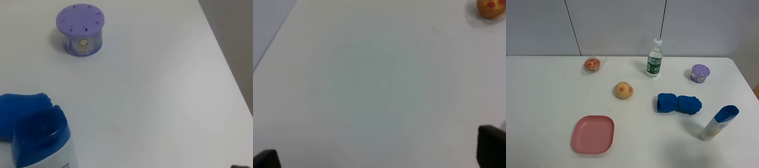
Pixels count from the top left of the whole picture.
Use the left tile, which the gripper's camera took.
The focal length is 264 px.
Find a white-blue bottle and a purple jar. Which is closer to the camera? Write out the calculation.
White-blue bottle: pixel (46, 165), depth ~ 26.0 cm
Purple jar: pixel (81, 29), depth ~ 50.0 cm
Depths: 26.0 < 50.0
Answer: white-blue bottle
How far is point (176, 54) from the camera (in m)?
0.540
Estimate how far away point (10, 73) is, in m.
0.509
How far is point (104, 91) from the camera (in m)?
0.476
